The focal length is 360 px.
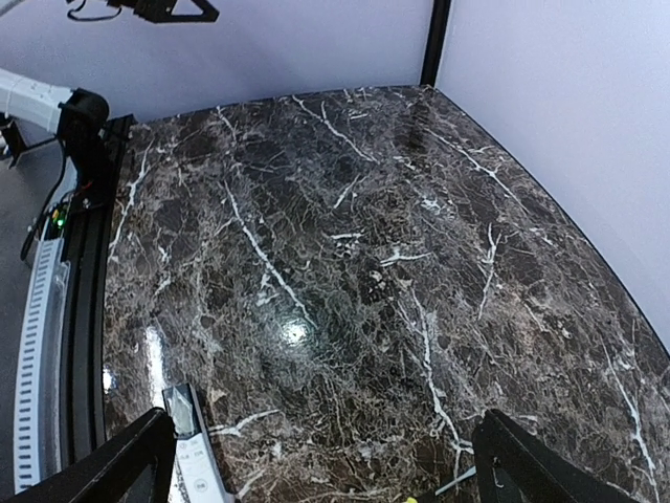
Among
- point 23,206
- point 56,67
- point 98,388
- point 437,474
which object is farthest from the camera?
point 56,67

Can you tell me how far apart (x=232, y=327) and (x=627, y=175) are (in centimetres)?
59.8

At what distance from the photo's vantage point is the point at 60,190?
1.657 ft

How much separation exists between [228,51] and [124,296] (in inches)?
20.96

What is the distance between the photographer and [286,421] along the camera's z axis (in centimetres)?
30.8

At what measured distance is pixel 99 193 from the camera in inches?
19.32

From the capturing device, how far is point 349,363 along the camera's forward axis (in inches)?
13.80

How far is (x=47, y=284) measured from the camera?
0.383 meters

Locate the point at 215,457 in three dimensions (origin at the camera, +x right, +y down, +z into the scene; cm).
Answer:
(-10.0, 18.7, 28.1)

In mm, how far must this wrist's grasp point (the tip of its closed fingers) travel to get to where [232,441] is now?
249

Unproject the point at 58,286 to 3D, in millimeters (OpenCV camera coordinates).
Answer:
(-352, 45, 382)

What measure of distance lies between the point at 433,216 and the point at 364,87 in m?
0.428

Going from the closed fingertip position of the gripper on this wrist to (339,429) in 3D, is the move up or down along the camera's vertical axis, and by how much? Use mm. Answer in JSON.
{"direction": "down", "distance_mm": 112}

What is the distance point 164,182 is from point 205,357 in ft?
1.010

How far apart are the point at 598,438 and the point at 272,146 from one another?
24.85 inches

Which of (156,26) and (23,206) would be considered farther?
(156,26)

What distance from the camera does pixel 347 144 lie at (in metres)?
0.600

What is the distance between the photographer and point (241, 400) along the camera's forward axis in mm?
319

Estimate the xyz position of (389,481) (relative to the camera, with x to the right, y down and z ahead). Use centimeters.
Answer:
(5.8, 20.5, 27.4)

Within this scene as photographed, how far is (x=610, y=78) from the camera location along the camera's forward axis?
15.14 inches

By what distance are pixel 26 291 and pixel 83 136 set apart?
0.784 feet

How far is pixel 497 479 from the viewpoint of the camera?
0.078m

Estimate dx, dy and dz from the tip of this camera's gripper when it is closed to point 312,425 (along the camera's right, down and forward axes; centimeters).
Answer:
(-1.2, 10.9, 21.3)

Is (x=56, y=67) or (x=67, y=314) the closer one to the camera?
(x=67, y=314)

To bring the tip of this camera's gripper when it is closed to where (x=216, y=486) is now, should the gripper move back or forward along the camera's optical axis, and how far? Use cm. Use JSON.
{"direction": "forward", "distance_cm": 15.0}

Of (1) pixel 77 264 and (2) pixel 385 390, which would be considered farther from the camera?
(1) pixel 77 264

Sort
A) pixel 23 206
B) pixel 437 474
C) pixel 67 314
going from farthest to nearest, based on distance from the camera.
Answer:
pixel 23 206 → pixel 67 314 → pixel 437 474
